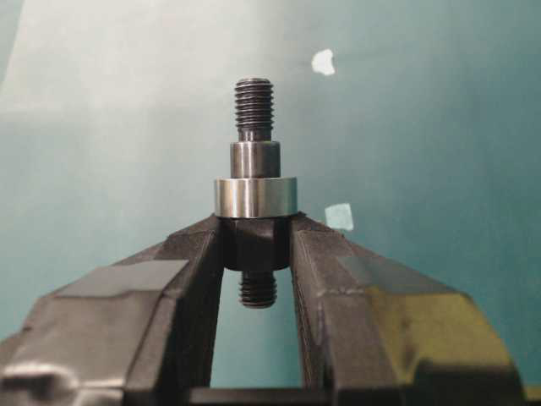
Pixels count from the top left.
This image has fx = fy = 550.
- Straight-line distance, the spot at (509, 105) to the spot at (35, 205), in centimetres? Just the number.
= 23.6
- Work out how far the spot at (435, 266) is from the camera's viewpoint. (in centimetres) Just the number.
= 23.4
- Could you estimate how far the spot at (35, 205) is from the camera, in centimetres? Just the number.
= 27.1
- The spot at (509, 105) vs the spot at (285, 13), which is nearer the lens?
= spot at (509, 105)
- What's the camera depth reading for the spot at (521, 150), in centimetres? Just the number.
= 25.3
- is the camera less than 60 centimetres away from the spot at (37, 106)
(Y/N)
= Y
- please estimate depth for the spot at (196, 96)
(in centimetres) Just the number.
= 28.9
